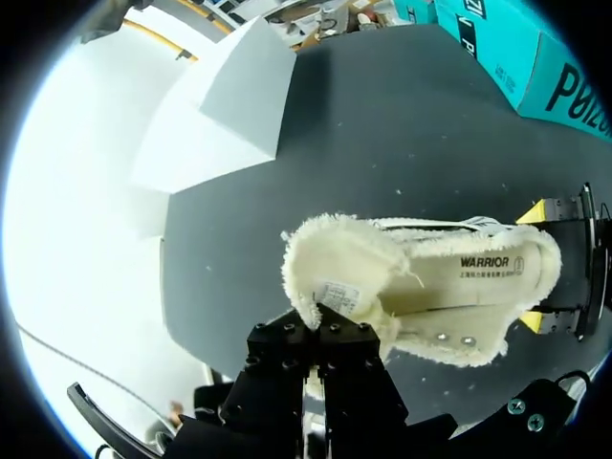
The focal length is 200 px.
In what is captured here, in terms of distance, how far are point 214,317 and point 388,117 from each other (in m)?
0.408

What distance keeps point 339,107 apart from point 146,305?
4.264 ft

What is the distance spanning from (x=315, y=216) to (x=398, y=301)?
133mm

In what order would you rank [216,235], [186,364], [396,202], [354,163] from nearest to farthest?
[396,202] → [354,163] → [216,235] → [186,364]

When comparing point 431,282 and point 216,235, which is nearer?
point 431,282

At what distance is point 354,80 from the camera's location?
0.238m

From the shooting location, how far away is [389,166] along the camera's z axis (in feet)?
0.666

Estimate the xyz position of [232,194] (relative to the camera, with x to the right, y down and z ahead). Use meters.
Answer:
(-0.132, -0.068, 0.316)

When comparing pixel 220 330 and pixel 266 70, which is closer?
pixel 266 70

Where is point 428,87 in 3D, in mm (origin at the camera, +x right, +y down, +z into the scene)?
(158, -199, 183)

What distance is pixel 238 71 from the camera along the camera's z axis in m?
0.191

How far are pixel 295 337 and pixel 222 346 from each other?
0.995ft

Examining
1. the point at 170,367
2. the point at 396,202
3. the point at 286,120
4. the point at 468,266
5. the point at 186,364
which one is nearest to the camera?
the point at 468,266

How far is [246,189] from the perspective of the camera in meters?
0.301

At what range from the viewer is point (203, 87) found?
0.172 meters

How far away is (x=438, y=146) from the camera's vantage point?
0.581 ft

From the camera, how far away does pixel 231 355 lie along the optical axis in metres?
0.280

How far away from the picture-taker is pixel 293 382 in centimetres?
5.7

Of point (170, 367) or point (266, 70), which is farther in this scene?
point (170, 367)

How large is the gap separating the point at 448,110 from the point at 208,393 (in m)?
1.454

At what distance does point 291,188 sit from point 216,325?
26.4 centimetres

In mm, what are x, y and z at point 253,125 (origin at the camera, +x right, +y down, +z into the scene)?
(-78, -147, 236)

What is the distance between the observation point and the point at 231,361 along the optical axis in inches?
10.97
